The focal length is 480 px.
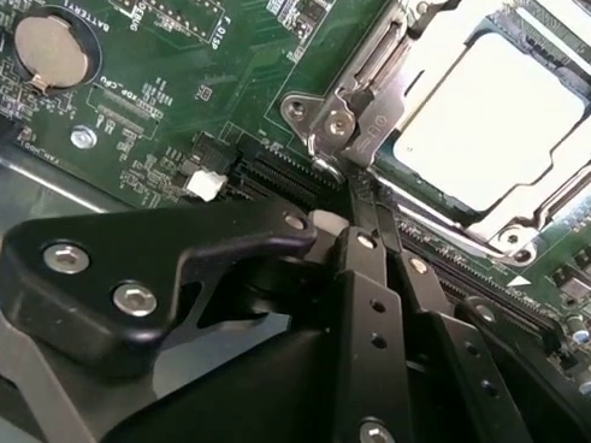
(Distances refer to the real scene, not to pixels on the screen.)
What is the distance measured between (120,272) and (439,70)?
0.316 ft

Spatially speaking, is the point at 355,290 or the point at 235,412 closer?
the point at 235,412

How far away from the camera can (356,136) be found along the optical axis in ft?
0.46

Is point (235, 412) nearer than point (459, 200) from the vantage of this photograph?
Yes

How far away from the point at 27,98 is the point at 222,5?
2.74 inches

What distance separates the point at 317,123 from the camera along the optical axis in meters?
0.14

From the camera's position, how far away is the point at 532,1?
0.12 metres

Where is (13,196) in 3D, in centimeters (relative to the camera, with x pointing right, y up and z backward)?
(-8.7, 0.8, -15.3)

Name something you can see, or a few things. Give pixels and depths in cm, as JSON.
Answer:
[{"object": "cpu cover", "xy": [408, 51], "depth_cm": 12.5}]

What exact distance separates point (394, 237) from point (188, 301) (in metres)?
0.06

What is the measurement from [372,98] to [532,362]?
80mm

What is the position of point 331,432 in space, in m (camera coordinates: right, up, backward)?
(0.005, -0.027, -0.061)

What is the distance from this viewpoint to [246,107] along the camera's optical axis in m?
0.15

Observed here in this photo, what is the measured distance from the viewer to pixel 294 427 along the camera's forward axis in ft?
0.22

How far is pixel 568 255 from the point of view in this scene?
16.2cm

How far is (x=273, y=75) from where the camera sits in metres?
0.14

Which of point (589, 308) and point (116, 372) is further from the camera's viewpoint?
point (589, 308)

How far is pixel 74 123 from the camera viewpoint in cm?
15.6
